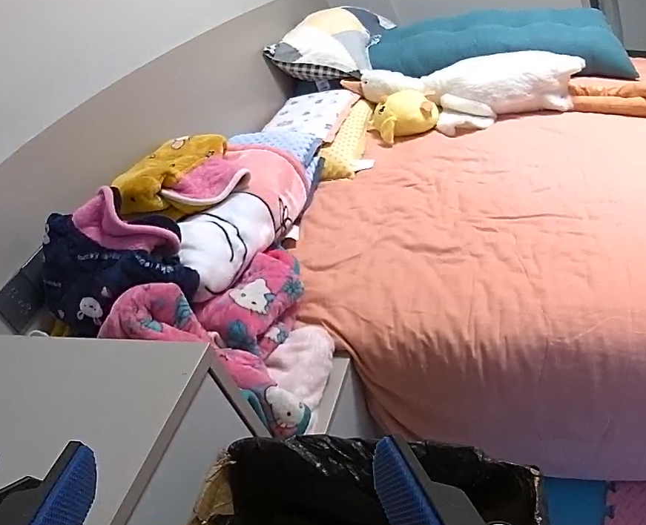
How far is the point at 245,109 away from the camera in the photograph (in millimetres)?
1480

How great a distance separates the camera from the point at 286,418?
0.59m

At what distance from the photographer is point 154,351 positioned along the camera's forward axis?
44.6cm

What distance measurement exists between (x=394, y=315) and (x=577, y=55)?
124.1 cm

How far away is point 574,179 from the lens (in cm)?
94.9

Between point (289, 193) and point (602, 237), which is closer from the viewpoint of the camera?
point (602, 237)

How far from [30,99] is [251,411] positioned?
741 millimetres

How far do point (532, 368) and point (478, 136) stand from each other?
29.85 inches

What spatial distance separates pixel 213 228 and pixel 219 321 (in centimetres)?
18.9

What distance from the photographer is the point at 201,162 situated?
36.73 inches

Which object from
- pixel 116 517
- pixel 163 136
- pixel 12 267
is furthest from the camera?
pixel 163 136

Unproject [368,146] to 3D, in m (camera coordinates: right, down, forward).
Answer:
(0.148, -0.354, 1.362)

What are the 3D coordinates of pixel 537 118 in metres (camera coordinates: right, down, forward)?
(0.661, -0.449, 1.229)

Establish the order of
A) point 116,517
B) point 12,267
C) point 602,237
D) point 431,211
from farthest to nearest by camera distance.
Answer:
point 431,211
point 602,237
point 12,267
point 116,517

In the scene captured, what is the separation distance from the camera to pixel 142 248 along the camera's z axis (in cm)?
65.1

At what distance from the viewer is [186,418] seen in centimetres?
38.8

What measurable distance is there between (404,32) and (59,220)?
163.1cm

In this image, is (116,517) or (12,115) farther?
(12,115)

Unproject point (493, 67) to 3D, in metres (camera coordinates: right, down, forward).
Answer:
(0.560, -0.626, 1.287)

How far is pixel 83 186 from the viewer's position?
2.786ft

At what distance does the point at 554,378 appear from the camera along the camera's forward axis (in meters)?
0.68

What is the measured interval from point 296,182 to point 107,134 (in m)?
0.45

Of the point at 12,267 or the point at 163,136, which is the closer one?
the point at 12,267
